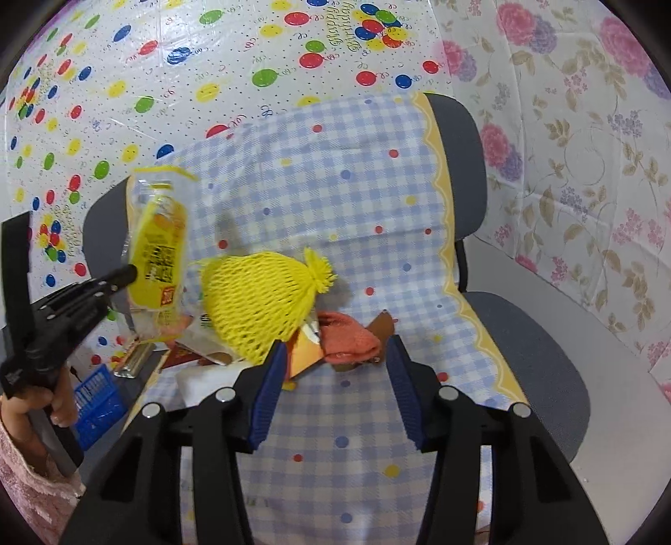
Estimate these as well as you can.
Operator: depth from camera for point (x=152, y=369)
Give it in mm. Use a full sentence.
Robot: Relative to the camera, point (x=152, y=369) sits at a depth of 393 mm.
Operator: Guess how far point (x=256, y=313) is from the lens. Give it in mm. Use a full sentence.
Robot: Measured from the camera, point (x=256, y=313) is 282 mm away.
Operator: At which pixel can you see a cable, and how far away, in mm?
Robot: I can't spot any cable.
Operator: What distance separates the blue checked cloth located at (x=356, y=188) from the camera in mm? Use a full sentence.
Robot: In this image, the depth of the blue checked cloth located at (x=356, y=188) is roughly 372 mm.
